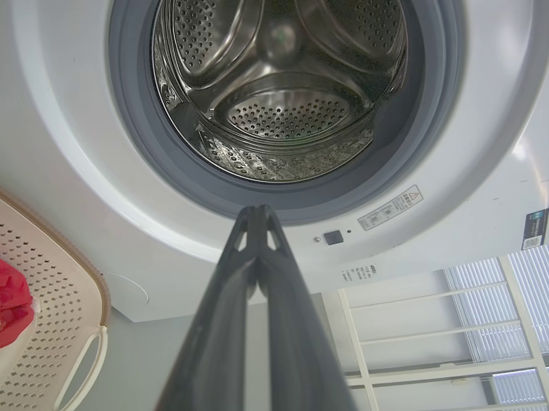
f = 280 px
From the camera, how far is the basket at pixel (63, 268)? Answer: 39.4 cm
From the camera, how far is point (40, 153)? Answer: 31.7 cm
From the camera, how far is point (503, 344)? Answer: 197.3 cm
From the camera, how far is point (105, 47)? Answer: 26.4 cm
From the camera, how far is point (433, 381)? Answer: 209.4 cm
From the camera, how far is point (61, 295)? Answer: 41.2 cm
